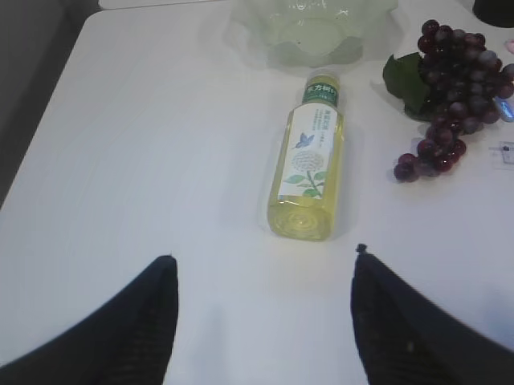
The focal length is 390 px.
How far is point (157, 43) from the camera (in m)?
0.61
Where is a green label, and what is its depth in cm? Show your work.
Position in the image: (318, 91)
Edges: (304, 91), (337, 95)
Size in the image = sqrt((337 - 304)**2 + (95 - 91)**2) = 33 px
Physical size ~ 3.7 cm
Depth = focal length * physical size / size in the image = 390 * 3.7 / 33 = 43.7 cm
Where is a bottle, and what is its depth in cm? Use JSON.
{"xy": [302, 204], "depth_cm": 33.8}
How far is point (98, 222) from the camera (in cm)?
41.8
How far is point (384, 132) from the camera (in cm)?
46.0
